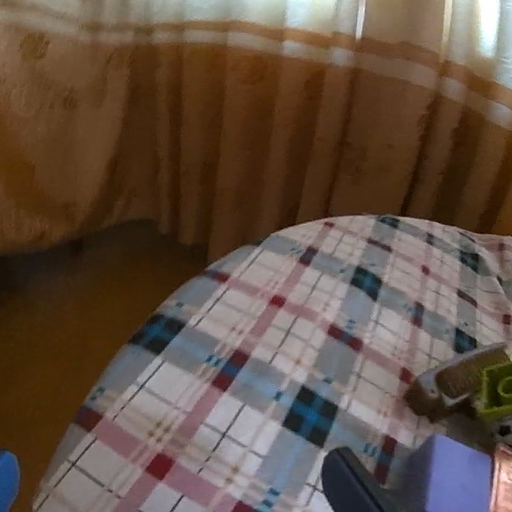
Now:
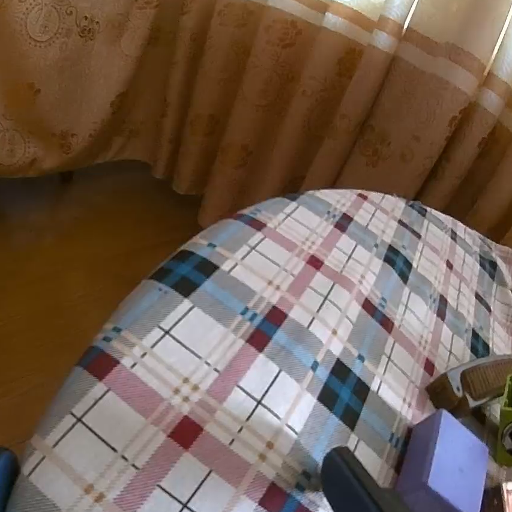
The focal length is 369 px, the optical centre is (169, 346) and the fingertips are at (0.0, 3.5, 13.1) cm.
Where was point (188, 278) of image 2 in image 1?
[159, 338]
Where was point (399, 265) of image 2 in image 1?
[367, 284]
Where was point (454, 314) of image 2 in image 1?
[433, 317]
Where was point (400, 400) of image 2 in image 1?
[374, 412]
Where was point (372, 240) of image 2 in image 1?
[338, 266]
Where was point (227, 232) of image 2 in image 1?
[194, 289]
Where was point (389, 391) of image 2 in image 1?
[360, 405]
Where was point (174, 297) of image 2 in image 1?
[147, 356]
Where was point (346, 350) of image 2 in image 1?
[310, 376]
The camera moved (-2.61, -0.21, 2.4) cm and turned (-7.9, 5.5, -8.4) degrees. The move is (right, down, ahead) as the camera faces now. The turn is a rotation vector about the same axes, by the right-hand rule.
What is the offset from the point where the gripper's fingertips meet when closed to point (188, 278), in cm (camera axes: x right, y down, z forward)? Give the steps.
Match in image 1: (159, 338)
Lens distortion: small
Corrected for the turn = (159, 338) rotated by (7.9, -5.5, 8.4) degrees = (128, 282)
Shift in x = 128 - 188 = -60 px
Pixels from centre = 128 - 169 = -41 px
Depth = (focal length * move right - pixels from centre * move ahead) / shift = (369 * (-2.61) - (-41) * 2.4) / (-60) = (-963.09 - (-98.4)) / (-60) = -864.69 / (-60) = 14.4 cm
Right of the camera = (x - centre x) * depth / focal length = (188 - 169) * 14.4 / 369 = 0.7 cm
Down from the camera = (y - centre y) * depth / focal length = (278 - 346) * 14.4 / 369 = -2.7 cm
From the fingertips = (right, down, depth) - fingertips = (0.7, -2.7, 14.4) - (0.0, 3.5, 13.1) = (0.7, -6.2, 1.3) cm
Between the fingers? no
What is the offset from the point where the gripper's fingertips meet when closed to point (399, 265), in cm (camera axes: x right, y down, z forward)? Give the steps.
Match in image 1: (367, 284)
Lens distortion: too large to triangulate
Depth by eye: about 18.2 cm
Right of the camera: about 13.5 cm
Down from the camera: about -4.8 cm
From the fingertips = (right, down, depth) - fingertips = (13.5, -4.8, 18.2) - (0.0, 3.5, 13.1) = (13.5, -8.3, 5.1) cm
Between the fingers? no
